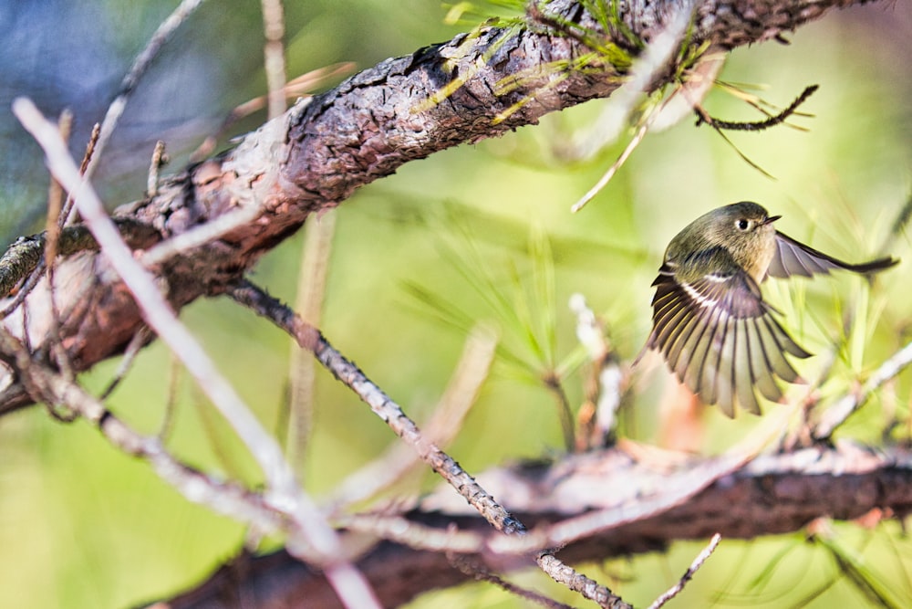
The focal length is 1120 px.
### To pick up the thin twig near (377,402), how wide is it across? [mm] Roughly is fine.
6 millimetres

